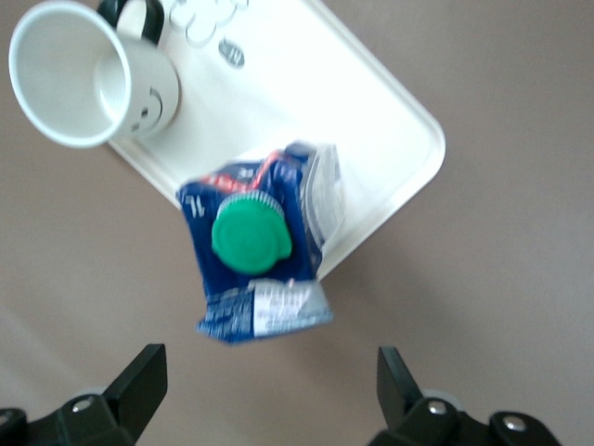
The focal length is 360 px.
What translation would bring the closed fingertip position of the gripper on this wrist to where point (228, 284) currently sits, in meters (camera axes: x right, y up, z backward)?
(-0.023, 0.031, -0.009)

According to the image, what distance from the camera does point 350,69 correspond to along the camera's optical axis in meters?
0.31

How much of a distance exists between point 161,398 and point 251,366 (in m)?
0.27

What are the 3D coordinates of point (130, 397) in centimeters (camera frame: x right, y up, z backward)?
(-5.6, -5.7, -11.7)

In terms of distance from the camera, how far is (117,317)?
0.41 metres

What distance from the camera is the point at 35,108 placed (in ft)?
0.88

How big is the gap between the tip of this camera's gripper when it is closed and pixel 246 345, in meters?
0.25

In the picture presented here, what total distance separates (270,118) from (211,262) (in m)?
0.20

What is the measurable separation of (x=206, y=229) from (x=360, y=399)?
32.2 centimetres

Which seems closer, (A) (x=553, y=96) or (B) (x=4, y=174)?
(A) (x=553, y=96)

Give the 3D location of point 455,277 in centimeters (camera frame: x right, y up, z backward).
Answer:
(15.0, -5.1, -34.5)

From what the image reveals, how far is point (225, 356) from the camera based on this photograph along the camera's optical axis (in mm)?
406

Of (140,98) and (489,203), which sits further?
(489,203)

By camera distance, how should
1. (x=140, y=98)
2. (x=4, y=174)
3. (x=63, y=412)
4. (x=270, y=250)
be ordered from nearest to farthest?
(x=63, y=412) → (x=270, y=250) → (x=140, y=98) → (x=4, y=174)

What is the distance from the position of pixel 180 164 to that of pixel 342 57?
0.18 meters

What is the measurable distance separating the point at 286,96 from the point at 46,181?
0.27 meters

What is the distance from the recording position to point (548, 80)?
0.29 meters

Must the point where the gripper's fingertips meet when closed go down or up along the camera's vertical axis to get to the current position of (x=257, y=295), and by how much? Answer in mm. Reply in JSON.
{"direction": "up", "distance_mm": 27}

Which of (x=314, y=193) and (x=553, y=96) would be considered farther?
(x=553, y=96)

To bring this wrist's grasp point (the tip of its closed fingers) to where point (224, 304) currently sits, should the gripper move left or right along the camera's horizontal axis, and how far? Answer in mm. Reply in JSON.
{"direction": "left", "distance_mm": 25}

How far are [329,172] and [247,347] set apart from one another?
0.23 metres

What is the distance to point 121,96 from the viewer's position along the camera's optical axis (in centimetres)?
33.4

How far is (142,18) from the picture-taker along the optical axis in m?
0.31

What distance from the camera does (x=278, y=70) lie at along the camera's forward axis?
0.32 m

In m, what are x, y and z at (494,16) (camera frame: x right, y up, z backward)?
(0.155, 0.165, -0.282)

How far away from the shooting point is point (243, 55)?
316 mm

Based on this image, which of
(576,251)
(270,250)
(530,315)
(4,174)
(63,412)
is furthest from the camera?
(4,174)
